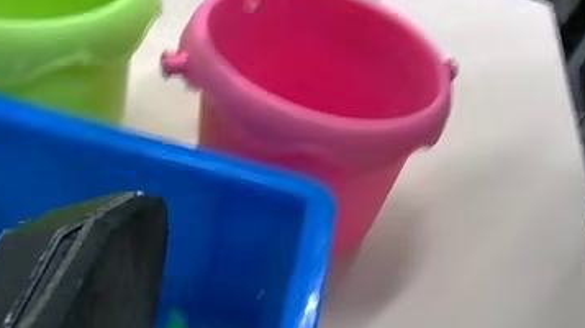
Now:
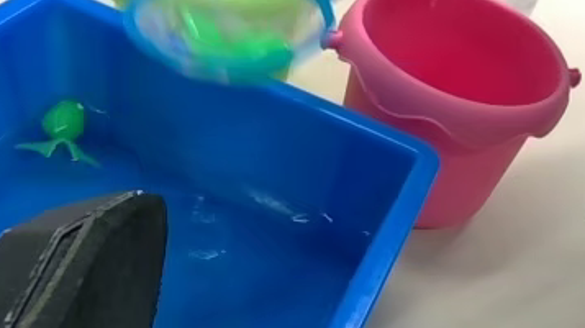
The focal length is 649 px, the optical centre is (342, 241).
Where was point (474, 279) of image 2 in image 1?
[380, 306]
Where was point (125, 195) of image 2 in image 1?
on the gripper
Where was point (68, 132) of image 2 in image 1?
out of view
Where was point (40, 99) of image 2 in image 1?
out of view
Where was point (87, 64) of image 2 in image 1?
out of view
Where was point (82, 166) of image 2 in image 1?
out of view
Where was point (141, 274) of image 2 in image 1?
on the gripper
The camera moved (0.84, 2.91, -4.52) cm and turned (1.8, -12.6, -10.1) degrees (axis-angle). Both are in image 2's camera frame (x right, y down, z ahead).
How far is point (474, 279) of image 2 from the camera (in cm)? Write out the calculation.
Same point in image 1: (380, 306)
Lens distortion: small
Corrected for the turn = (380, 306) rotated by (-1.8, 12.6, 10.1) degrees = (513, 348)
Disparity in y = 348 - 279 = 69 px
Pixels from centre = 348 - 241 = 107 px
Depth = (focal length · move down - pixels from centre · move ahead) / disparity = (649 · 2.91 - 107 · (-4.52)) / 69 = (1888.59 - (-483.64)) / 69 = 2372.23 / 69 = 34.4 cm
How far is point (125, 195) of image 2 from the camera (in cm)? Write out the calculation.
Same point in image 1: it moves with the camera, so can't triangulate
Estimated depth ≈ 8.4 cm
